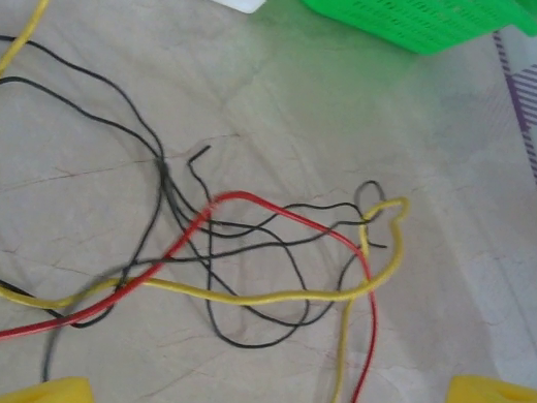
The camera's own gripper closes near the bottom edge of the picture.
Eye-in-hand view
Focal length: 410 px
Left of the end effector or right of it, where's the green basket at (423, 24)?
For the green basket at (423, 24), it's right.

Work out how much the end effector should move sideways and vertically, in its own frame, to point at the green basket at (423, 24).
The gripper should go 124 mm right and 90 mm up.

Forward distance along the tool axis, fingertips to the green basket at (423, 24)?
292 mm forward.

